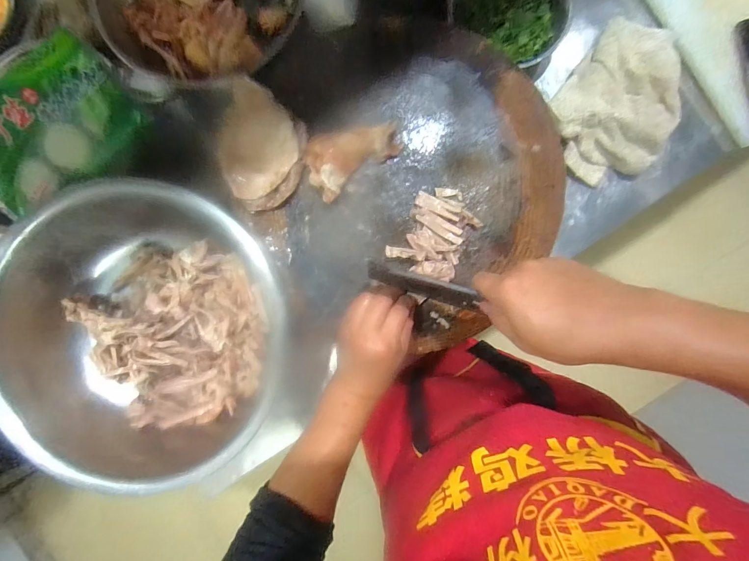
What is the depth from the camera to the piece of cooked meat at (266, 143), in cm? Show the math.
Edge pixels: (252, 79), (252, 212)
Real size across the line of sight ≈ 16.5 cm
Size in pixels = 212 - 79 = 133 px
Focal length ≈ 350 px
Distance from the camera = focal length · real size / size in pixels = 350 · 16.5 / 133 = 43.4 cm
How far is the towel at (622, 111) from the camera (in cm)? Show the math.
Edge pixels: (620, 16), (620, 173)
Real size across the line of sight ≈ 22.3 cm
Size in pixels = 173 - 16 = 157 px
Distance from the camera = focal length · real size / size in pixels = 350 · 22.3 / 157 = 49.7 cm
